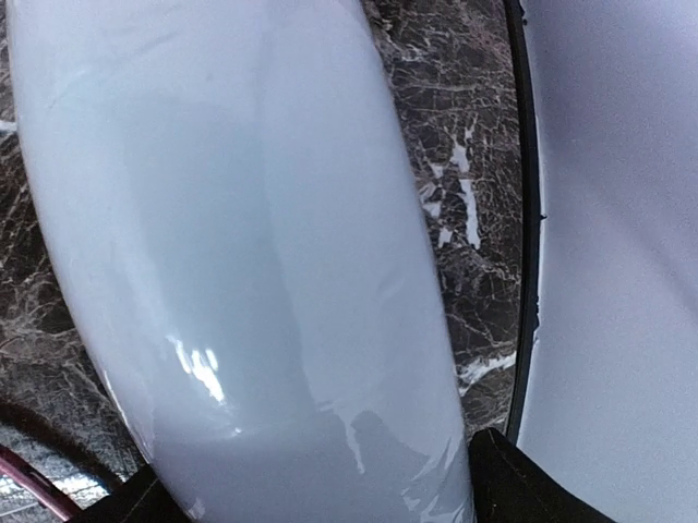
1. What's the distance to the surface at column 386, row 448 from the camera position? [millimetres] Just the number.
69
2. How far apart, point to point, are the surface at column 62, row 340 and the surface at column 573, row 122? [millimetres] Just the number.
268
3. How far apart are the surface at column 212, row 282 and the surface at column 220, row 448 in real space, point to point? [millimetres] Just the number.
31
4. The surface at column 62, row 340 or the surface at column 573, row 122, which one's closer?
surface at column 62, row 340
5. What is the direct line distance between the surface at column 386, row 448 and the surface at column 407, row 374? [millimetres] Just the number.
16
